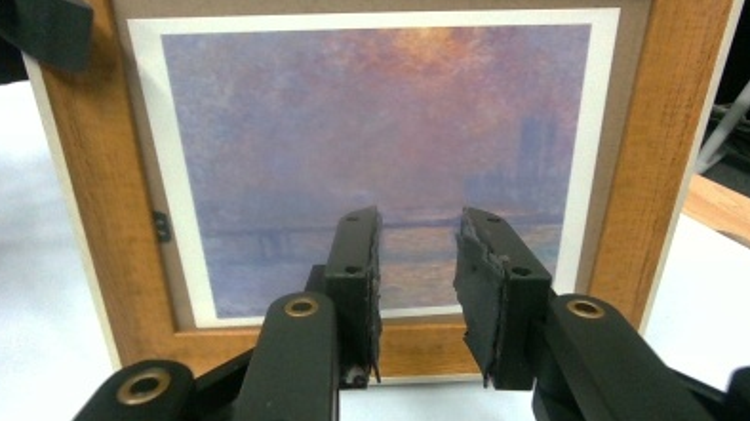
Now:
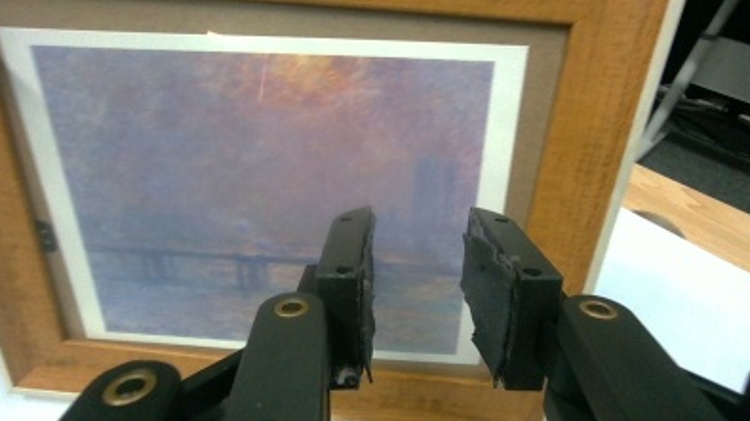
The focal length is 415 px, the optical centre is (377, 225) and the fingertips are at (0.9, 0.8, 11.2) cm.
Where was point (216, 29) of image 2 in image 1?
[344, 8]
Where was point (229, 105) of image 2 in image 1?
[353, 79]
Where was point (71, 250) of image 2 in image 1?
[186, 239]
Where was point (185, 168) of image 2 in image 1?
[308, 144]
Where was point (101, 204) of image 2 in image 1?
[221, 188]
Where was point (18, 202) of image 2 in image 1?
[139, 193]
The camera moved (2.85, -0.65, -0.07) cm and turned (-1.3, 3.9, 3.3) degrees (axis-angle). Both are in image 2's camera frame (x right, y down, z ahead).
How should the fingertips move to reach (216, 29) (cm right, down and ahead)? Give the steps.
Match in image 1: (344, 8)
Lens distortion: small
Without the rotation = (344, 8) rotated by (1.3, -3.9, -3.3) degrees = (302, -3)
Parallax in x = 302 - 216 = 86 px
Pixels from centre = 302 - 377 = -75 px
Depth = (focal length * move right - pixels from centre * move ahead) / parallax = (415 * 2.85 - (-75) * (-0.07)) / 86 = (1182.75 - 5.25) / 86 = 1177.5 / 86 = 13.7 cm
Right of the camera = (x - centre x) * depth / focal length = (216 - 377) * 13.7 / 415 = -5.3 cm
Down from the camera = (y - centre y) * depth / focal length = (29 - 225) * 13.7 / 415 = -6.5 cm
Offset = (right, down, depth) - fingertips = (-5.3, -6.5, 13.7) - (0.9, 0.8, 11.2) = (-6.2, -7.3, 2.5) cm
Would the fingertips close on that exact spot? no
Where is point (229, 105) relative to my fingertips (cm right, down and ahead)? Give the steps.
Match in image 1: (353, 79)
Lens distortion: small
Without the rotation = (353, 79) rotated by (1.3, -3.9, -3.3) degrees = (315, 70)
Parallax in x = 315 - 229 = 86 px
Pixels from centre = 315 - 377 = -62 px
Depth = (focal length * move right - pixels from centre * move ahead) / parallax = (415 * 2.85 - (-62) * (-0.07)) / 86 = (1182.75 - 4.34) / 86 = 1178.41 / 86 = 13.7 cm
Right of the camera = (x - centre x) * depth / focal length = (229 - 377) * 13.7 / 415 = -4.9 cm
Down from the camera = (y - centre y) * depth / focal length = (105 - 225) * 13.7 / 415 = -4.0 cm
Offset = (right, down, depth) - fingertips = (-4.9, -4.0, 13.7) - (0.9, 0.8, 11.2) = (-5.8, -4.8, 2.5) cm
Would the fingertips close on that exact spot? no
